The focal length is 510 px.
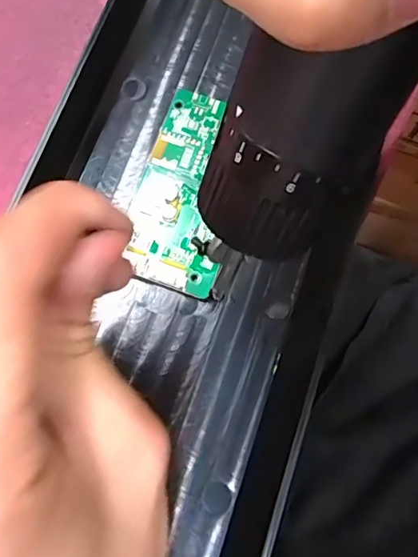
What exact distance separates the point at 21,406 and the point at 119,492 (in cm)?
3.5

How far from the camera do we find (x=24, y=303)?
0.087 meters

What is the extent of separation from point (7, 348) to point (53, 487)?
0.087 feet

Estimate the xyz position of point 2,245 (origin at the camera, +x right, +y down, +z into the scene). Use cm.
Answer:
(-3.7, -0.6, 8.8)

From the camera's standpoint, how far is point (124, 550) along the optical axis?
108 mm

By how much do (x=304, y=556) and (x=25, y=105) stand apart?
37.2 centimetres

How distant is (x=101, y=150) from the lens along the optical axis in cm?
24.4

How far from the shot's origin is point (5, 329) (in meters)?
0.084

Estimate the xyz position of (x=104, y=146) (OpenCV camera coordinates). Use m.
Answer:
(-0.052, -0.067, 0.243)

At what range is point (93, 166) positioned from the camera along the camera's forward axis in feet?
0.796

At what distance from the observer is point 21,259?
0.289ft

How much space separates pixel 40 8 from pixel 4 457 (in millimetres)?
267

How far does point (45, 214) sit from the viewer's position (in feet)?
0.316

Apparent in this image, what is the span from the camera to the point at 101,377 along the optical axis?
115 mm

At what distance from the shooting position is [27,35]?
26.3 cm

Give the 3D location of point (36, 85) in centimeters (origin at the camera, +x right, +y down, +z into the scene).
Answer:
(-9.4, -10.6, 25.9)
